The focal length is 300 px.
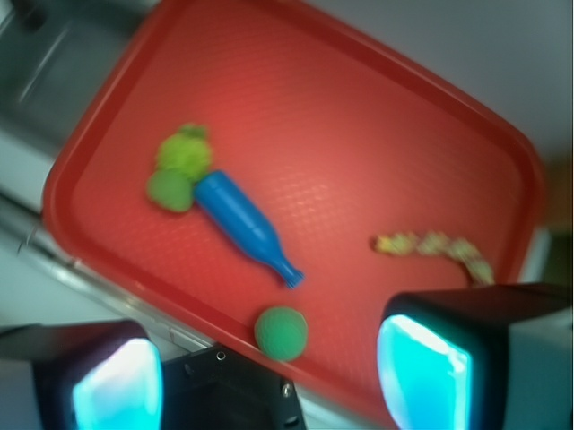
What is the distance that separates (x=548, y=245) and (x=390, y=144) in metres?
0.192

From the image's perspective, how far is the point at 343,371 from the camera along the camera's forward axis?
9.79 inches

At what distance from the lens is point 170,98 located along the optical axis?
0.834 feet

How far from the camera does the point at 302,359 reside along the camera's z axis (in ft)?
0.798

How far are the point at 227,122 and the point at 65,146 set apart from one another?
0.138 m

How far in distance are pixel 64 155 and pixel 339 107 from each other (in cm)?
23.9

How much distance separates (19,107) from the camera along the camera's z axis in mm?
251

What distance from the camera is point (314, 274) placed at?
251mm

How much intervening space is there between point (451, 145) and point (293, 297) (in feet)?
0.666

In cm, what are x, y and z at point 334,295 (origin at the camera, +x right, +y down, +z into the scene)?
(5.3, 6.5, 25.2)

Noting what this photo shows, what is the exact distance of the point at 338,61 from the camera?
10.46 inches

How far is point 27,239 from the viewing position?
0.243 m

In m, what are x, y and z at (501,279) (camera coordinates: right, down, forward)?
(0.212, 0.055, 0.259)

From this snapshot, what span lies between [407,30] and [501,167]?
0.157 m

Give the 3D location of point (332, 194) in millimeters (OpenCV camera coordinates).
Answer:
(52, -21, 257)

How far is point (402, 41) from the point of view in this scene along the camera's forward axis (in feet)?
0.847

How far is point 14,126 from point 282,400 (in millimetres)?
336

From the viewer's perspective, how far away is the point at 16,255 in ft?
0.791
